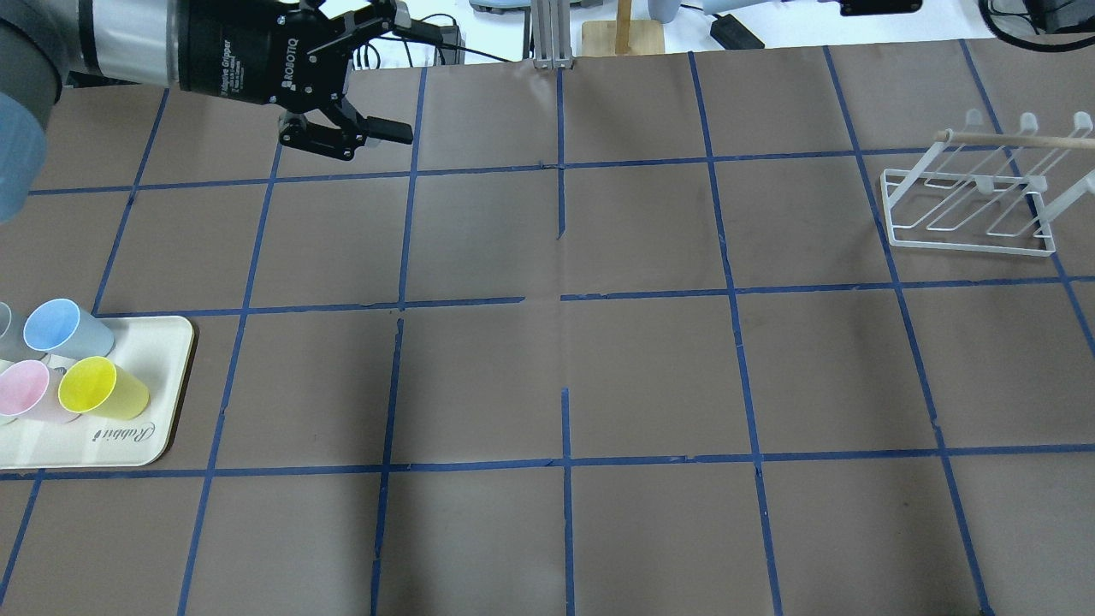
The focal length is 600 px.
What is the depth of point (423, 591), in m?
0.730
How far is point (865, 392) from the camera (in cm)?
80.2
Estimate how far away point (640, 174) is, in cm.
96.7
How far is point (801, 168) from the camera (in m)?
0.951
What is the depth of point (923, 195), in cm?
91.8
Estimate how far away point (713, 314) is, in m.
0.864
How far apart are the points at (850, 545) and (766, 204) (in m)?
0.496
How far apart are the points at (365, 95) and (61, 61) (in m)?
0.750
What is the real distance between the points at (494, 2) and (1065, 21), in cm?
105.3
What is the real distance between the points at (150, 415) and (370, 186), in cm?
46.4
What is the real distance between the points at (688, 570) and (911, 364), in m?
0.414
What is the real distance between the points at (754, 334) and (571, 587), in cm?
41.7
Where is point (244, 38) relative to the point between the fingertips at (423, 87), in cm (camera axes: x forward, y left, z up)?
-9.2, 9.9, -0.1
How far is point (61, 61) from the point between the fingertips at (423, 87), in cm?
23.2
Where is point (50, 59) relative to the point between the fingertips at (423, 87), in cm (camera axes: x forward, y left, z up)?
-14.0, 18.7, -3.5
